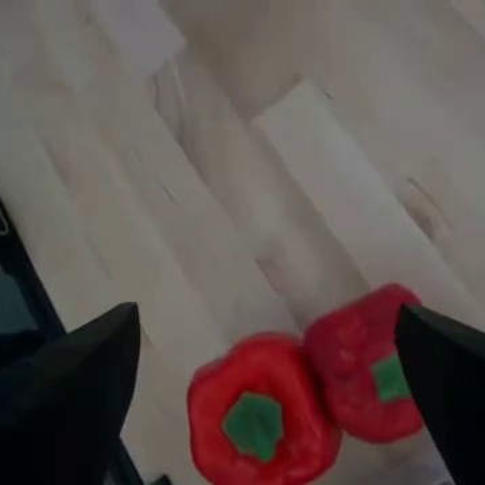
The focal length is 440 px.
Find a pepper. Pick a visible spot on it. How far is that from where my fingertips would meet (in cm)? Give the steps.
Where the fingertips would meet: at (273, 320), depth ≈ 10.9 cm
Pepper: at (264, 433), depth ≈ 20.0 cm
Forward = object depth - fingertip depth = 20.0 - 10.9 = 9.1 cm
Right of the fingertips ≈ 0.5 cm
Down from the fingertips ≈ 6.7 cm
Straight-line distance = √(forward² + right² + down²) = √(9.1² + 0.5² + 6.7²) = 11.3 cm
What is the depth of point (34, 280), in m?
0.339
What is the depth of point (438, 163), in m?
0.256
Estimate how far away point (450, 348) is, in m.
0.084
